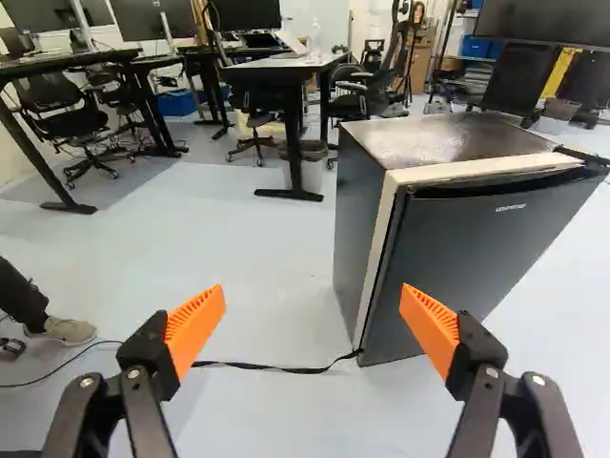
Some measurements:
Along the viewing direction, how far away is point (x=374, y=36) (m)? 2.701 meters
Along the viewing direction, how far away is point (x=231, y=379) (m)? 0.869 meters
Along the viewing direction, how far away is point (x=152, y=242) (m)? 1.460 meters
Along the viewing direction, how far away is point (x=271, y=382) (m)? 0.859 meters
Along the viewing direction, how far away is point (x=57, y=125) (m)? 1.750 meters
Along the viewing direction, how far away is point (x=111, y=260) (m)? 1.347 meters
